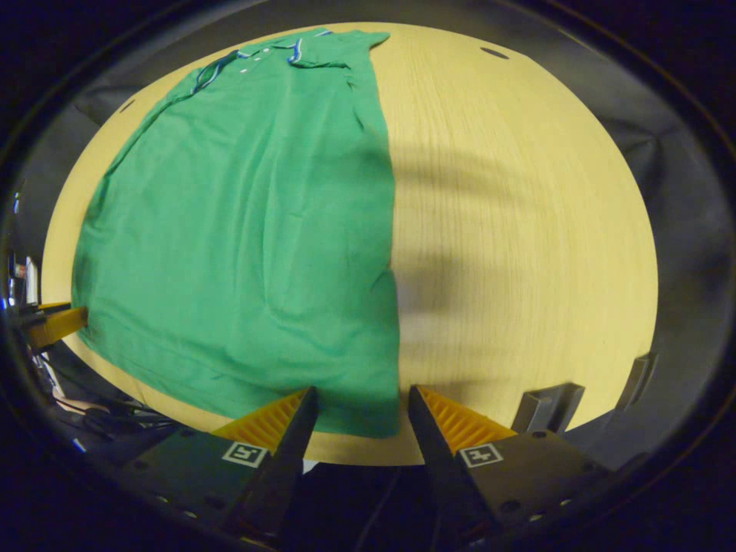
A string stretched from the spot at (363, 252) to the shirt at (248, 254) would measure 0.07 meters.
A string stretched from the spot at (195, 157) to the spot at (238, 212) would measure 0.09 meters.
A string stretched from the spot at (559, 280) to the spot at (479, 368) would measure 0.10 meters.
